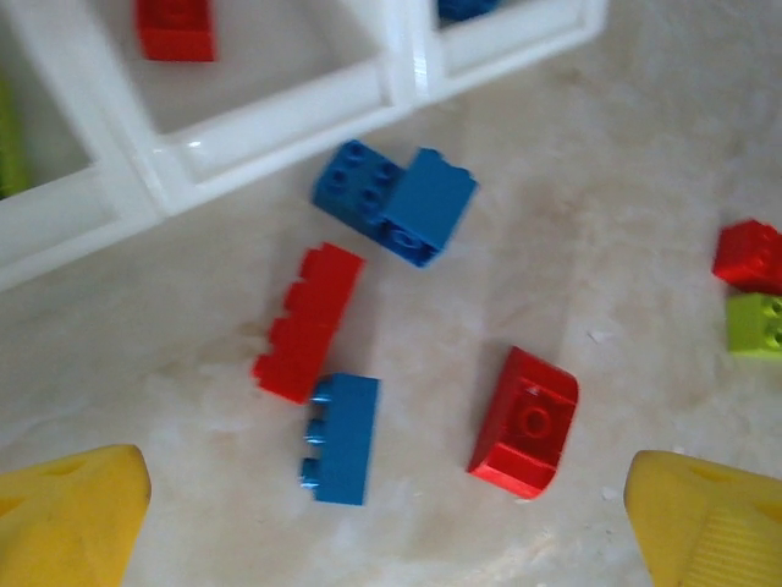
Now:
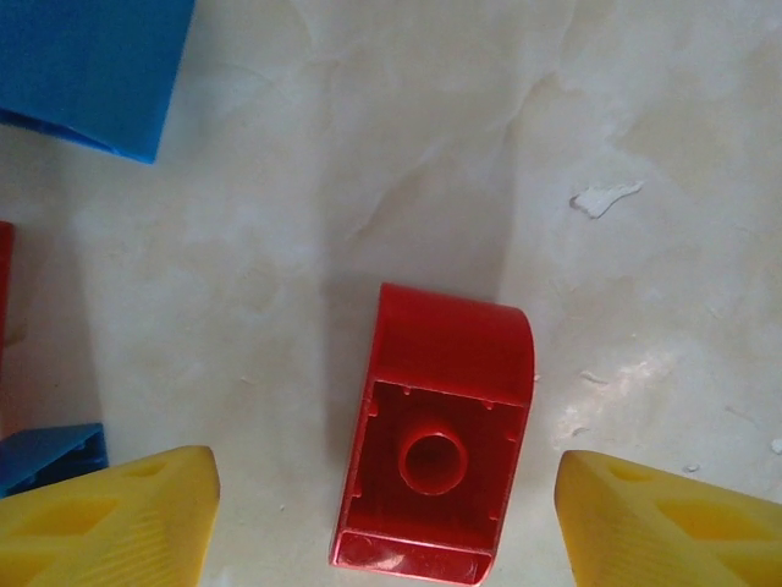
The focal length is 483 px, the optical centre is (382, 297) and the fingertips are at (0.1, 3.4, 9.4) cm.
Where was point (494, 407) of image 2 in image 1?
[562, 404]
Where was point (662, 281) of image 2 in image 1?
[623, 379]
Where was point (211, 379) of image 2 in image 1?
[423, 374]
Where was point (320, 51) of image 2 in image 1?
[499, 244]
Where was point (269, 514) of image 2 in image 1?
[433, 451]
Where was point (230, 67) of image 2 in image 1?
[462, 240]
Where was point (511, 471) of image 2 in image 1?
[566, 434]
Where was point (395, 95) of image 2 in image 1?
[524, 271]
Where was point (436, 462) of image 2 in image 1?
[535, 424]
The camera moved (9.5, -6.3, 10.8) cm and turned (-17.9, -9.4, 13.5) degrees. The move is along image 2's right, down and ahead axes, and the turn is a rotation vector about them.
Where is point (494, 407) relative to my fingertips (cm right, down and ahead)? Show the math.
Match in image 1: (562, 404)
Lens distortion: small
With the camera's turn undone = (562, 404) rotated by (17.9, 9.4, -13.5) degrees = (661, 197)
Shift in y = 197 − 407 = -210 px
Pixels from centre = 197 − 297 = -100 px
Depth = (focal length × move down − pixels from centre × move ahead) ÷ shift = (483 × (-6.3) − (-100) × 10.8) ÷ (-210) = (-3042.9 − (-1080)) ÷ (-210) = -1962.9 ÷ (-210) = 9.3 cm
Right of the camera = (x − centre x) × depth ÷ focal length = (494 − 382) × 9.3 ÷ 483 = 2.2 cm
Down from the camera = (y − centre y) × depth ÷ focal length = (407 − 297) × 9.3 ÷ 483 = 2.1 cm
From the fingertips = (right, down, depth) − fingertips = (2.2, 2.1, 9.3) − (0.1, 3.4, 9.4) = (2.1, -1.3, -0.1) cm
Between the fingers? maybe
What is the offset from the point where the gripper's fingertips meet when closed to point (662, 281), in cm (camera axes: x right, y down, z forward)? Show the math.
Match in image 1: (623, 379)
Lens distortion: small
With the camera's turn undone = (623, 379) rotated by (17.9, 9.4, -13.5) degrees = (732, 152)
Shift in y = 152 − 281 = -129 px
Pixels from centre = 152 − 297 = -145 px
Depth = (focal length × move down − pixels from centre × move ahead) ÷ shift = (483 × (-6.3) − (-145) × 10.8) ÷ (-129) = (-3042.9 − (-1566)) ÷ (-129) = -1476.9 ÷ (-129) = 11.4 cm
Right of the camera = (x − centre x) × depth ÷ focal length = (662 − 382) × 11.4 ÷ 483 = 6.6 cm
Down from the camera = (y − centre y) × depth ÷ focal length = (281 − 297) × 11.4 ÷ 483 = -0.4 cm
From the fingertips = (right, down, depth) − fingertips = (6.6, -0.4, 11.4) − (0.1, 3.4, 9.4) = (6.5, -3.8, 2.0) cm
Between the fingers? no
